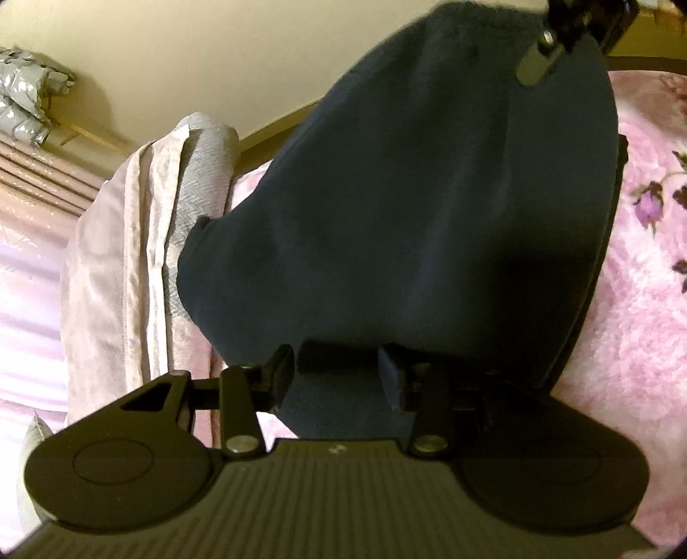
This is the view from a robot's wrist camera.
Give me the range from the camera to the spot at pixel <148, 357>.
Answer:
13.8 inches.
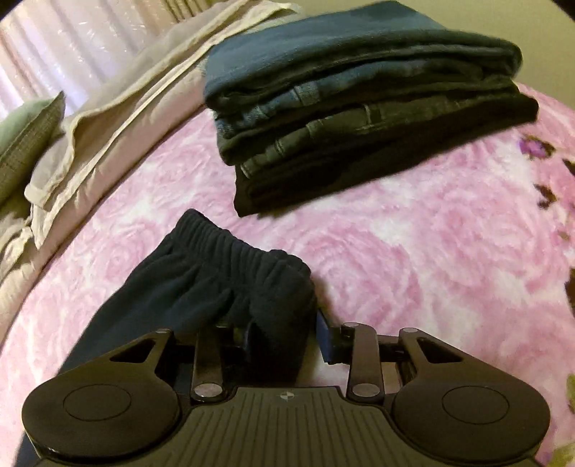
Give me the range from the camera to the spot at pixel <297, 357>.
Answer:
4.9 inches.
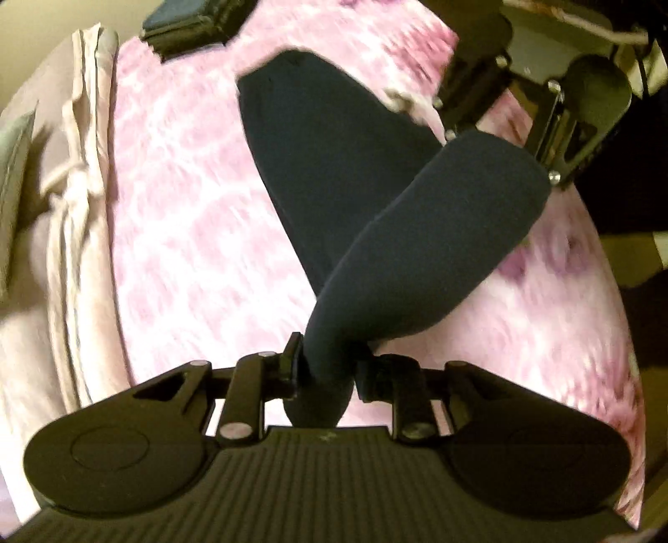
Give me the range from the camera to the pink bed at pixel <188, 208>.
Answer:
17.6 inches.
